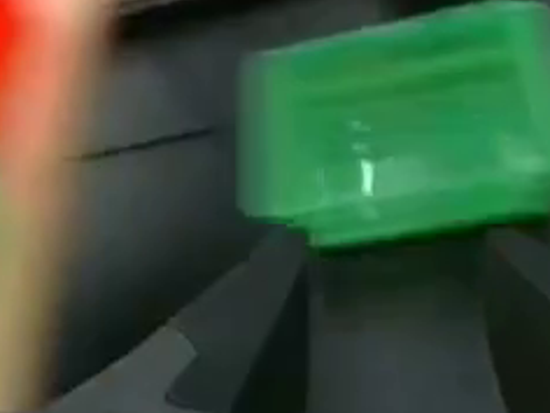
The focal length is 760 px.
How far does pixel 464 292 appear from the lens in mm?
374

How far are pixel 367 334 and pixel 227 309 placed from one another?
12.15 inches

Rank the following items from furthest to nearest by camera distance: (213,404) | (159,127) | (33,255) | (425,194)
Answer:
(159,127) > (425,194) > (33,255) > (213,404)

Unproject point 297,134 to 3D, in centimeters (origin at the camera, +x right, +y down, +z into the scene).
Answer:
(1.3, -4.1, 42.3)

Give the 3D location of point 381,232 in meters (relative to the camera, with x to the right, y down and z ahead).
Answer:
(0.055, 0.013, 0.386)

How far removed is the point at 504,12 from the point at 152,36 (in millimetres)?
267

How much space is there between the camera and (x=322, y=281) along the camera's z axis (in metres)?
0.402

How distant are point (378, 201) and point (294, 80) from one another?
4.05 inches

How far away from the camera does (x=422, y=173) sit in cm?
41.3

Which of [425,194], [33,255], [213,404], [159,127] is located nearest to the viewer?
[213,404]

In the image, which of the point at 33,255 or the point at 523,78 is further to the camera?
the point at 523,78

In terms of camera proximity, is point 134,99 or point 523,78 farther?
point 134,99

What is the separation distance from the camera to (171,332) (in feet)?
0.245

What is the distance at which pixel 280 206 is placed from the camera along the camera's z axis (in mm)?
374

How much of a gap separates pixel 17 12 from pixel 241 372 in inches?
12.21

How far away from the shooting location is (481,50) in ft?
1.327

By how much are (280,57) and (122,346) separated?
17.9 centimetres

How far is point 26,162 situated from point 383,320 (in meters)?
0.185

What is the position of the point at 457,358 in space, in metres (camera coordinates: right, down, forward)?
(0.087, 0.071, 0.359)

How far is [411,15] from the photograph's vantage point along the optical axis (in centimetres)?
48.3

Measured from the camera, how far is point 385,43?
407 millimetres

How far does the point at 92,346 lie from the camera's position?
0.426 m

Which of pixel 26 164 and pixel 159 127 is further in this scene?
pixel 159 127
